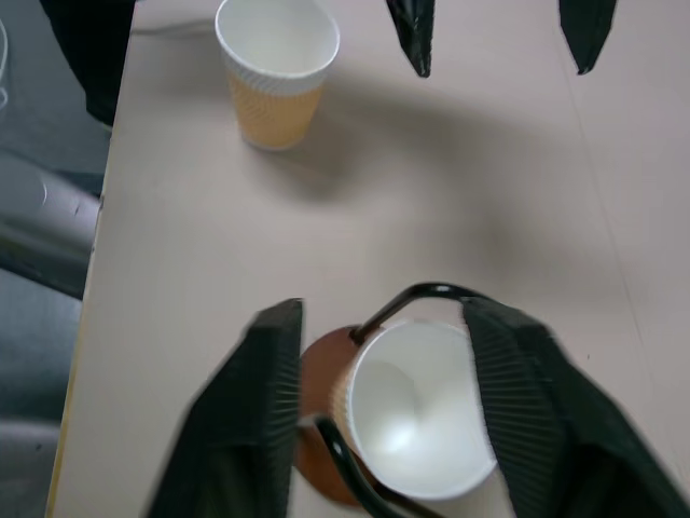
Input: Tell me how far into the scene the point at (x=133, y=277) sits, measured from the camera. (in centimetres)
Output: Roughly 26.8 centimetres
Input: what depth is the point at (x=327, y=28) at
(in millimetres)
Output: Roughly 257 millimetres
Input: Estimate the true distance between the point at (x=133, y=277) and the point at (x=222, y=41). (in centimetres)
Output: Roughly 15.2 centimetres
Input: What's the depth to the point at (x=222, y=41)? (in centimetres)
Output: Roughly 23.9 centimetres
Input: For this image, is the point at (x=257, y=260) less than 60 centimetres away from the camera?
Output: Yes
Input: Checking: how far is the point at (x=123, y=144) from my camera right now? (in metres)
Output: Roughly 0.296 metres
